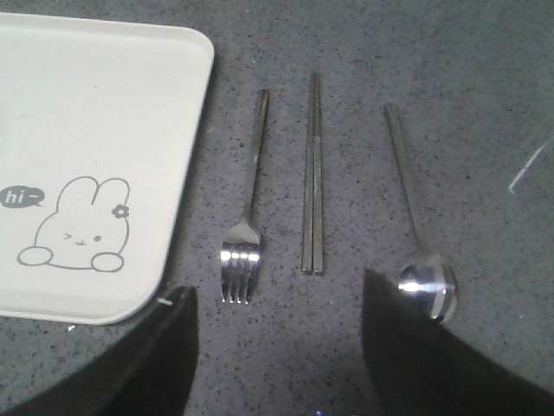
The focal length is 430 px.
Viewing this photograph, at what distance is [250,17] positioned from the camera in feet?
1.373

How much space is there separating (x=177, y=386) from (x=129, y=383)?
25 millimetres

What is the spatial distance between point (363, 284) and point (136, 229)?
0.155m

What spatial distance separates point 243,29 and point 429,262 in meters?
0.273

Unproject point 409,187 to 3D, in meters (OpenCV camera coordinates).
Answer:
(0.099, -0.008, 0.313)

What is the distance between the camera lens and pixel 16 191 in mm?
303

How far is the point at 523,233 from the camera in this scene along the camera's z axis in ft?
0.972

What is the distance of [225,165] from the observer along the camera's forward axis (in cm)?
32.2

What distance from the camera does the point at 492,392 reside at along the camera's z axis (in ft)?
0.211

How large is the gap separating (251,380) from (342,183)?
5.86 inches

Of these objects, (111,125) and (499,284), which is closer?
(499,284)

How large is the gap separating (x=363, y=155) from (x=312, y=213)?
0.068 meters

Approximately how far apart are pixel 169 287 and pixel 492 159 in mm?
256

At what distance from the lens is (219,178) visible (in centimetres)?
31.5

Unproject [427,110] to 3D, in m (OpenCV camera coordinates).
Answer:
(0.127, -0.073, 0.356)

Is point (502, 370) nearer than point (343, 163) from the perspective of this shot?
Yes

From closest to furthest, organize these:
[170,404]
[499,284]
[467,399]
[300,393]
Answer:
[467,399]
[170,404]
[300,393]
[499,284]

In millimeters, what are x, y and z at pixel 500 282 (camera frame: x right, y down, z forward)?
(146, 55, 276)

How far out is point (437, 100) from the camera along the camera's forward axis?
0.364 metres

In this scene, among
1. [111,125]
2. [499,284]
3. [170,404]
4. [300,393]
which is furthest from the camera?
[111,125]

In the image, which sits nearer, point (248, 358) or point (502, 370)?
point (502, 370)

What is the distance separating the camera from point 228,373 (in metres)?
0.243

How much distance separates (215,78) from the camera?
0.372m
